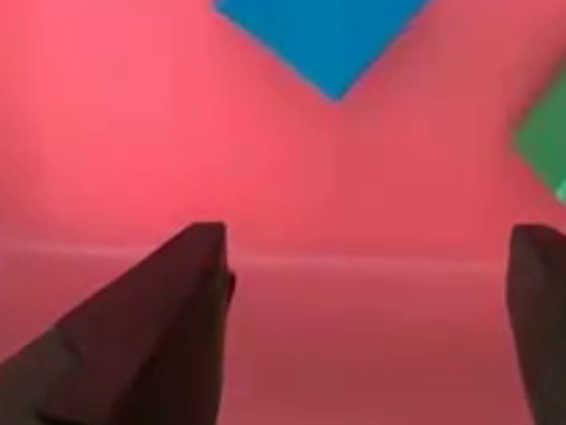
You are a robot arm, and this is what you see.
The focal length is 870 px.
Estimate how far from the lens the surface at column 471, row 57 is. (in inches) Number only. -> 7.6
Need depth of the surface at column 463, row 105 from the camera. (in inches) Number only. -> 7.8
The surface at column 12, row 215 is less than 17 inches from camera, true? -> yes
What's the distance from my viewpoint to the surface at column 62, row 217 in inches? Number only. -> 8.0
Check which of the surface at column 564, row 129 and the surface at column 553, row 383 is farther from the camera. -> surface at column 564, row 129
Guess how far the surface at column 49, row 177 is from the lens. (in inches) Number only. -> 7.8
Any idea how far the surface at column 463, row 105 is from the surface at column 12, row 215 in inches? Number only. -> 4.2
